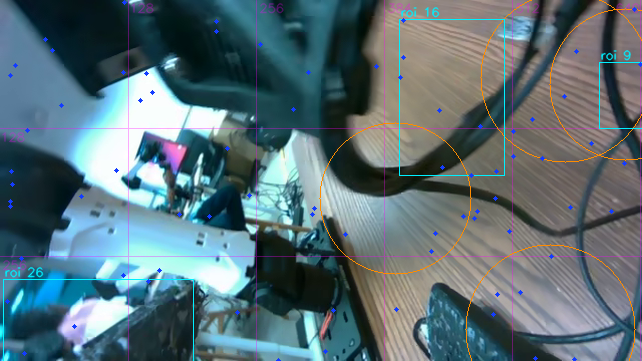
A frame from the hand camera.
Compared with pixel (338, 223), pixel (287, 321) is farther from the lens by 135.0 cm.
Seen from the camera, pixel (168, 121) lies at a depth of 328.3 cm.
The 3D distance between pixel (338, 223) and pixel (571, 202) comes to 35.1 cm.
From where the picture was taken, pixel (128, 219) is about 32.4 cm away.
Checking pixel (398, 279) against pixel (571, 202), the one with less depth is pixel (571, 202).
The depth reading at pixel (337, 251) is 50.8 cm.
